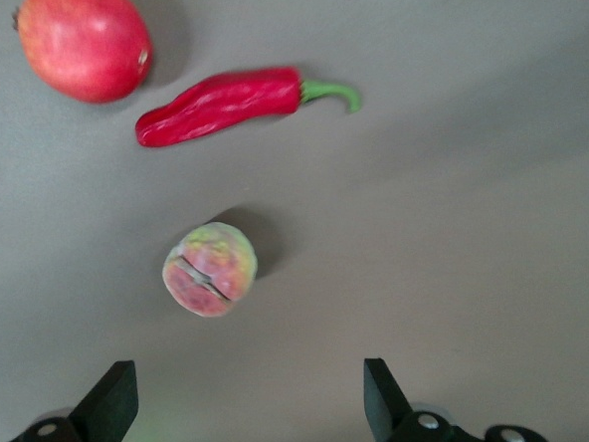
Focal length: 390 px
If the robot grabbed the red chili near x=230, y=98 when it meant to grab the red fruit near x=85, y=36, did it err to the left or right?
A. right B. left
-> A
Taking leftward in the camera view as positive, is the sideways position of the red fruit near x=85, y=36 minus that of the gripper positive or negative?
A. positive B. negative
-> A
